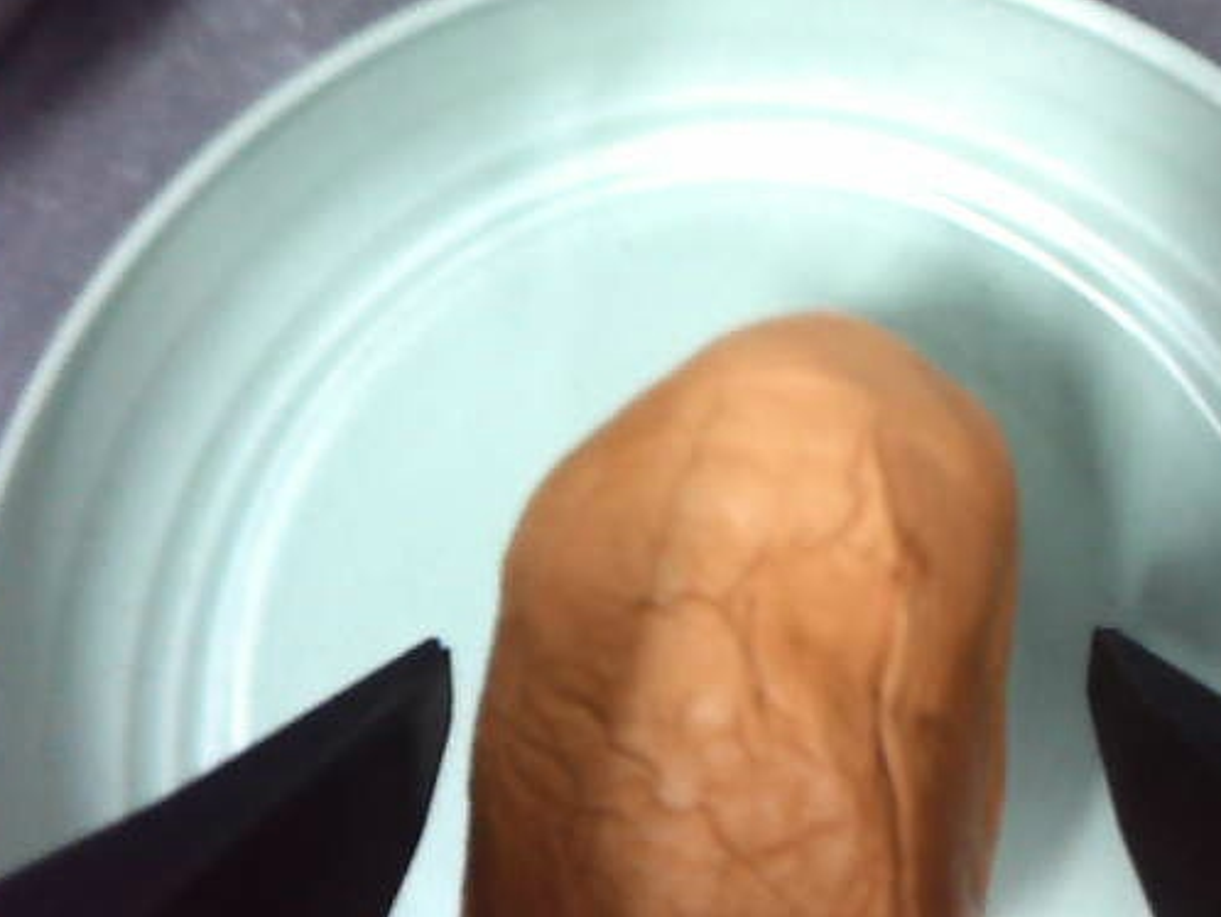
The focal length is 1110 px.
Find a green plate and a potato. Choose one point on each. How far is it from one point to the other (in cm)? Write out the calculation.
Green plate: pixel (599, 158), depth ≈ 15.6 cm
Potato: pixel (741, 746), depth ≈ 9.2 cm
Gap across the image ≈ 6.7 cm
Depth gap = 15.6 - 9.2 = 6.4 cm
Distance = sqrt(gap across the image^2 + depth gap^2) = sqrt(6.7^2 + 6.4^2) = 9.3 cm
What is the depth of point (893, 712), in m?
0.092
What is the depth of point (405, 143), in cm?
15.4
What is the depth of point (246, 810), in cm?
8.6
